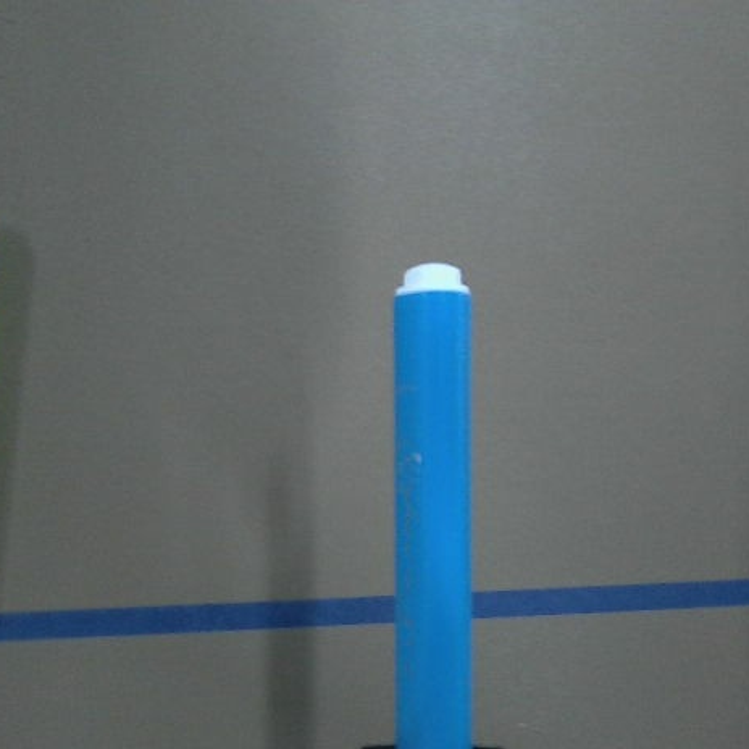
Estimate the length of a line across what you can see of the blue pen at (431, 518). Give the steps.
Real size ≈ 1.3 cm
Opposite edges: (396, 518), (468, 518)
Apparent size = 468 - 396 = 72 px
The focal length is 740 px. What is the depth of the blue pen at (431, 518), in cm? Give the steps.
Depth = focal length · real size / apparent size = 740 · 1.3 / 72 = 13.4 cm
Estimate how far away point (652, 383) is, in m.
0.272
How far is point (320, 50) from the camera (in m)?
0.261
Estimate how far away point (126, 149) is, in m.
0.257
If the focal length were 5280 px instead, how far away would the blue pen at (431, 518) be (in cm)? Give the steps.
Depth = focal length · real size / apparent size = 5280 · 1.3 / 72 = 95.3 cm
